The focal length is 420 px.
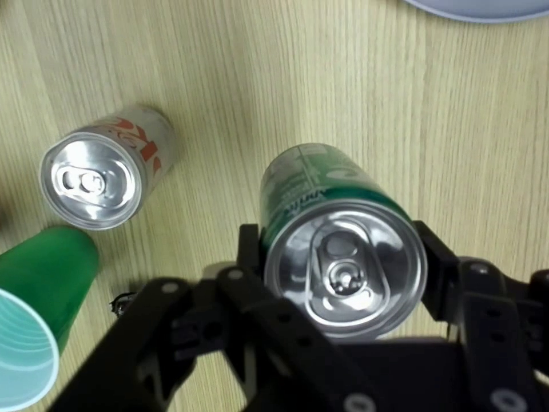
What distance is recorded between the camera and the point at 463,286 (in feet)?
0.375

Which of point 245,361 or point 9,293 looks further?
point 9,293

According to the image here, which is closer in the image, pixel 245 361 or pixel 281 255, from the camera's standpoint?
pixel 245 361

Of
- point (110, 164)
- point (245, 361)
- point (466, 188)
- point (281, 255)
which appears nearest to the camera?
point (245, 361)

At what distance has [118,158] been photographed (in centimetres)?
21.5

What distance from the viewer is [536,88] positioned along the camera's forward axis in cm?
31.2

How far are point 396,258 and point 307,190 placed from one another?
0.121 ft

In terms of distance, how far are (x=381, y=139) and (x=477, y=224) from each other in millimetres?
108

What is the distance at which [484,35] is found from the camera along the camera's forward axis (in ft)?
0.986

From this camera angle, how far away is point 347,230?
5.41 inches

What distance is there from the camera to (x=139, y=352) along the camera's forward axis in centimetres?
9.0

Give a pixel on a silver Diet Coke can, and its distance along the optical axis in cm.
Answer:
[91, 181], 21.6 cm

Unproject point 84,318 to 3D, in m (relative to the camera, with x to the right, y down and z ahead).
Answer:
(-0.172, 0.102, 0.372)

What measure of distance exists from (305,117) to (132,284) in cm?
20.4

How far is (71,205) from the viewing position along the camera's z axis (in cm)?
21.9

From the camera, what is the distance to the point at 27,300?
23.1 centimetres

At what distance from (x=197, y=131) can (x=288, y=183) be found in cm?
17.7

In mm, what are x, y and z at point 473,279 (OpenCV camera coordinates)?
(55, 21, 120)

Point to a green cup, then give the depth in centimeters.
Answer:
(34,265), 26.1 centimeters
